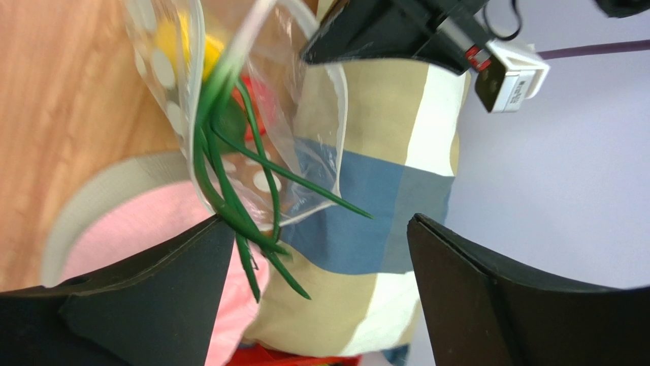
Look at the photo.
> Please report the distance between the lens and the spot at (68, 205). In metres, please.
0.335 m from the camera.
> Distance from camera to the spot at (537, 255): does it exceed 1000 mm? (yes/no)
no
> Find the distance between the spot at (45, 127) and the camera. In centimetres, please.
Approximately 31.2 cm.
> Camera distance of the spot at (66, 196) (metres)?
Around 0.335 m.
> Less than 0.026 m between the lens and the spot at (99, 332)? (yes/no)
no
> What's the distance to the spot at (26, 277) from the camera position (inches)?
I'd say 12.8 in.
